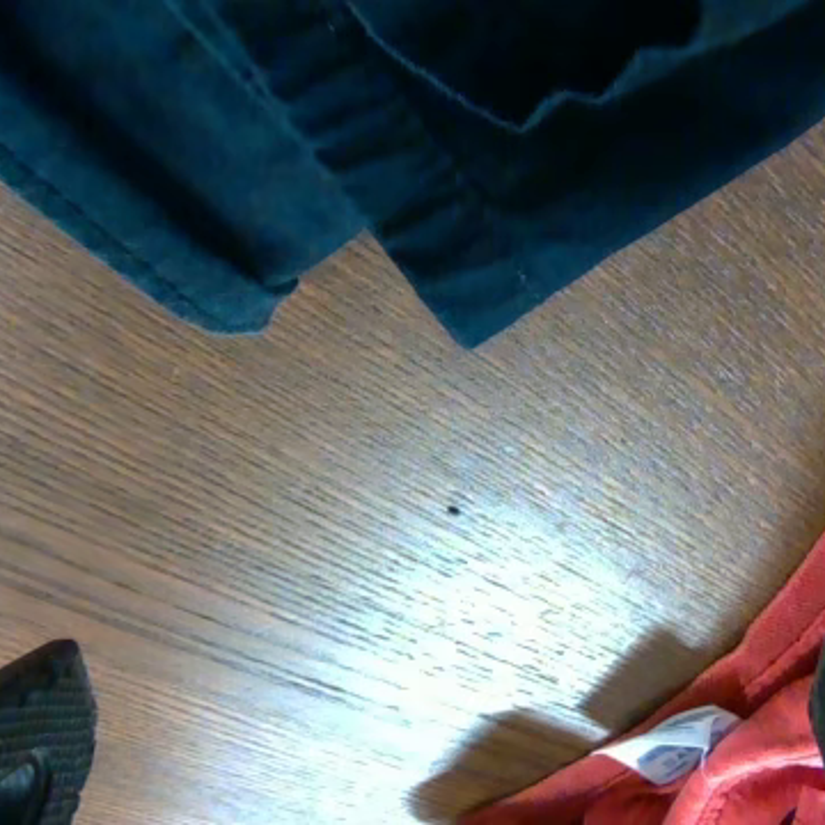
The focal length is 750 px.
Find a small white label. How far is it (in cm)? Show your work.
Location: (663, 755)
Edge pixels: (631, 767), (737, 719)
Apparent size = √((737 − 631)² + (767 − 719)²) = 116 px
Real size ≈ 3.3 cm
Depth = focal length × real size ÷ apparent size = 750 × 3.3 ÷ 116 = 21.3 cm
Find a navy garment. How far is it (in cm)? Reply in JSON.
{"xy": [223, 129], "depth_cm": 9.0}
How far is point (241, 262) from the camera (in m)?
0.097
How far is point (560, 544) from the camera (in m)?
0.172
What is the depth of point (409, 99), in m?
0.083
